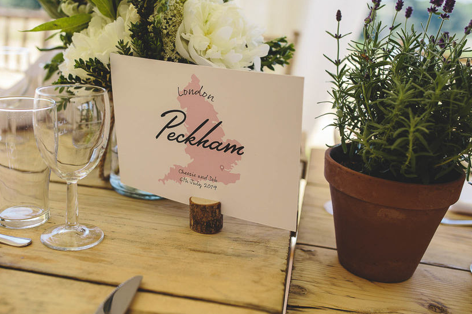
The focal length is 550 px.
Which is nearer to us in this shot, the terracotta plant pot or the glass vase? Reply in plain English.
Between the terracotta plant pot and the glass vase, the one closer to the camera is the terracotta plant pot.
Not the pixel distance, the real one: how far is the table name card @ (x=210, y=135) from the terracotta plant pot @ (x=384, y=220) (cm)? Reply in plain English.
Measured in 3D, the distance from the table name card @ (x=210, y=135) to the terracotta plant pot @ (x=384, y=220) is 18.8 cm.
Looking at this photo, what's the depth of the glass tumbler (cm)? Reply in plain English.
Seen from the camera, the glass tumbler lies at a depth of 56.2 cm.
